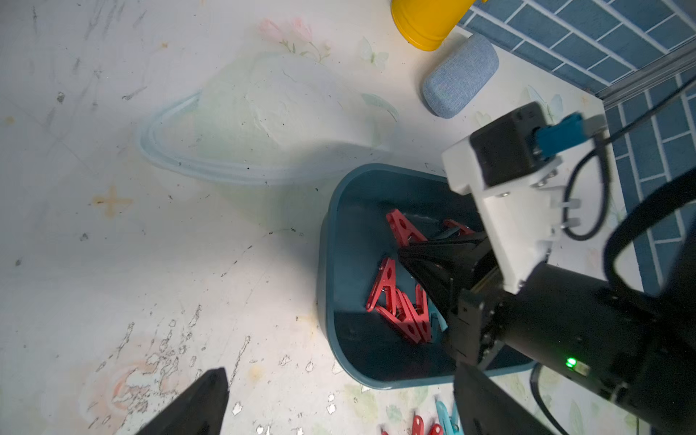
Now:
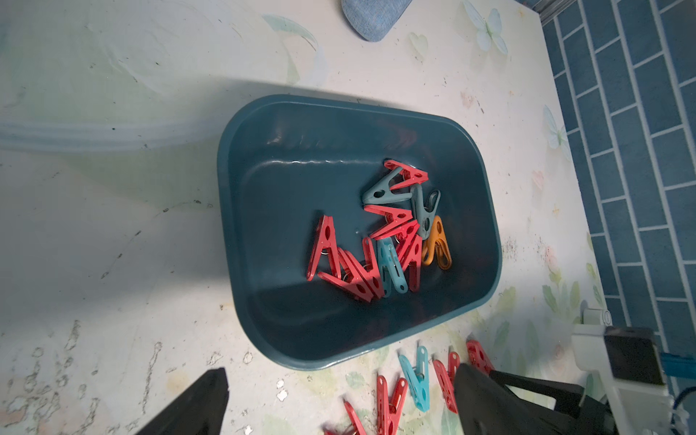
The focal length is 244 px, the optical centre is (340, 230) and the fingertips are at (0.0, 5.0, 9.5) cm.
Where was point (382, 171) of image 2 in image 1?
[441, 228]
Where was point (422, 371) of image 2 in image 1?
[457, 423]
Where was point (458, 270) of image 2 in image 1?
[502, 336]
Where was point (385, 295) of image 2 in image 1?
[431, 340]
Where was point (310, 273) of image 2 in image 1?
[370, 305]
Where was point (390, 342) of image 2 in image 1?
[428, 384]
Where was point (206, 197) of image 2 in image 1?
[299, 227]
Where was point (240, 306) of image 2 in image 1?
[329, 316]
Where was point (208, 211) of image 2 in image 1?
[300, 238]
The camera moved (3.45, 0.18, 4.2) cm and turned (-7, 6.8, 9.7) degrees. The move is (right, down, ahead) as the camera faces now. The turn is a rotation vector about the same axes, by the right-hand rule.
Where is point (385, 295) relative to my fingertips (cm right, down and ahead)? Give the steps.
In image 1: (431, 340)
Lens distortion: small, but non-square pixels can throw off triangulation
Estimated depth ≈ 23.9 cm
Right of the camera ≈ 4.4 cm
Down from the camera ≈ 5.9 cm
From the fingertips = (right, down, depth) - fingertips = (4.4, 5.9, 23.9) - (0.0, 5.0, 9.5) = (4.4, 0.9, 14.4) cm
Between the fingers? no
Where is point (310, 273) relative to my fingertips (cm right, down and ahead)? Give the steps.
In image 1: (370, 305)
Lens distortion: small
With the camera's turn undone = (370, 305) rotated by (7, -6.8, -9.7) degrees = (350, 270)
Shift in x = 350 - 310 = 40 px
Pixels from centre = 350 - 340 = 10 px
Depth = (focal length × move right - pixels from centre × move ahead) / shift = (244 × 3.45 - 10 × 4.2) / 40 = (841.8 - 42) / 40 = 799.8 / 40 = 20.0 cm
Right of the camera ≈ -2.4 cm
Down from the camera ≈ 3.2 cm
From the fingertips = (right, down, depth) - fingertips = (-2.4, 3.2, 20.0) - (0.0, 5.0, 9.5) = (-2.4, -1.8, 10.5) cm
Between the fingers? no
